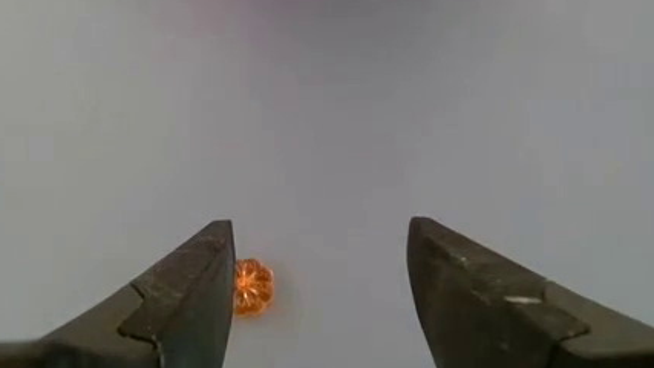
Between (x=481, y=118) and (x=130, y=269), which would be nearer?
(x=130, y=269)

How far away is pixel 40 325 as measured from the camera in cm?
19.5

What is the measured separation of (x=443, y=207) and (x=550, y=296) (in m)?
0.151

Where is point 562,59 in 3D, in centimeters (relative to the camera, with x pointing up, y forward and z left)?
(6.2, 25.8, -11.5)

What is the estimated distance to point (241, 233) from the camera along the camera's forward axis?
21.5cm

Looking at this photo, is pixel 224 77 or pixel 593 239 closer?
pixel 593 239

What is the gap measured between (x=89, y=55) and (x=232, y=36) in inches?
3.04

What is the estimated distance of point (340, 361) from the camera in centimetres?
19.6

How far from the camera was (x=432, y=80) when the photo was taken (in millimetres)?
250

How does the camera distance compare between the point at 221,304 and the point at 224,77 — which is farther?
the point at 224,77

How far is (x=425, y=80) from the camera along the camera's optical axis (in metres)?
0.250

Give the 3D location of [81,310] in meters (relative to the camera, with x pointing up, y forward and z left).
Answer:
(-0.053, 0.199, 0.103)

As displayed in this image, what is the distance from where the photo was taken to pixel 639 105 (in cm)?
24.8

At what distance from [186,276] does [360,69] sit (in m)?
0.193

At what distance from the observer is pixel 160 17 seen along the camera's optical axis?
26.2cm

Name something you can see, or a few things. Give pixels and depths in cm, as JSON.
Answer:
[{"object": "orange bead", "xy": [250, 285], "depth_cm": 19.8}]

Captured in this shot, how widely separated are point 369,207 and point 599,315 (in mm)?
154

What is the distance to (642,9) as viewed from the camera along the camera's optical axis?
0.892 feet
